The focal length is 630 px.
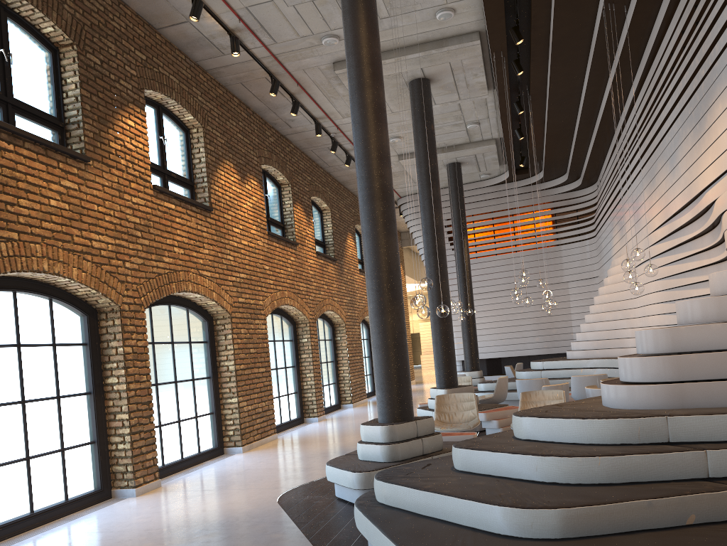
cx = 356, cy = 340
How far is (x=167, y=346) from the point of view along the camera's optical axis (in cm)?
891

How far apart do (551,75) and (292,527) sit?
28.8 ft

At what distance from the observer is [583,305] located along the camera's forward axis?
1727 centimetres

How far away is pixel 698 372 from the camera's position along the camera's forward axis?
4.00m

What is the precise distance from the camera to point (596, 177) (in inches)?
641

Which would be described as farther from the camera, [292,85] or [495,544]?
[292,85]

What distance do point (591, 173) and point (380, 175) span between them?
37.0ft

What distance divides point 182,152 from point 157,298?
9.19 feet

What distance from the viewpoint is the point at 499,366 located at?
64.1 ft

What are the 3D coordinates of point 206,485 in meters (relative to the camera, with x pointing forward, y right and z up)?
(7.64, -1.82, -1.76)

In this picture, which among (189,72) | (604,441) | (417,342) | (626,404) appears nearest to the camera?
(604,441)

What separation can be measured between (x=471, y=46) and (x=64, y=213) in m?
6.61

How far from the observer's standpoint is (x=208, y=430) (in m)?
9.81

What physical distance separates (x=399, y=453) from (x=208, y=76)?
7.23 metres

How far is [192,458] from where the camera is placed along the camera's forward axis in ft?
30.1

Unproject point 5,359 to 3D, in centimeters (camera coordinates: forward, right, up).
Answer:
(613, -344, -18)

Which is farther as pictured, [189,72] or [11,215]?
[189,72]

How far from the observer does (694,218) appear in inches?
301

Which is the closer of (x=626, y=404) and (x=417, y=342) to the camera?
(x=626, y=404)

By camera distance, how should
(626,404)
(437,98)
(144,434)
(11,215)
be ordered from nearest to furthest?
(626,404), (11,215), (144,434), (437,98)

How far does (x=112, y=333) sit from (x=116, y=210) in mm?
1470

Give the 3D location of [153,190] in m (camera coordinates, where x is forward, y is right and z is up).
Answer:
(8.27, -2.68, 1.99)

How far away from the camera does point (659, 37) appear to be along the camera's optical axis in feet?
27.1
